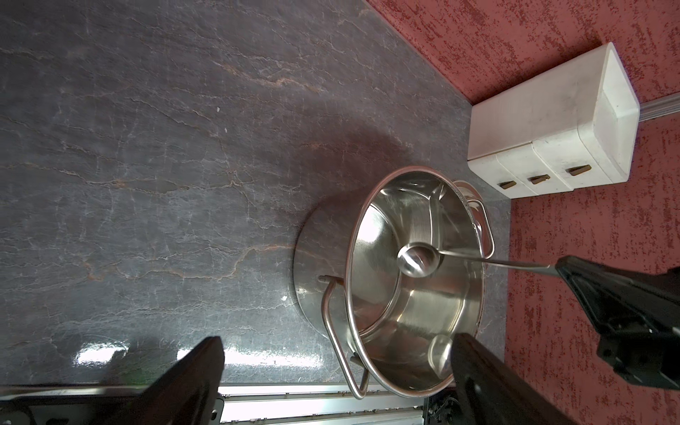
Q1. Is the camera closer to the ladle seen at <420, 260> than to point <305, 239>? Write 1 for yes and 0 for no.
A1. 0

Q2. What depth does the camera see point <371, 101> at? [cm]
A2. About 50.5 centimetres from the camera.

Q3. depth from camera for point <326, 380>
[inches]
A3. About 15.6 inches.

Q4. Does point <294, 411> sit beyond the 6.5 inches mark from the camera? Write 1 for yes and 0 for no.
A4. 1

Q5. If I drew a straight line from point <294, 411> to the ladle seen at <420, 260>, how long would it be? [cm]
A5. Just about 30.8 centimetres.

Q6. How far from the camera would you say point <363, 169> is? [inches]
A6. That's 18.8 inches.

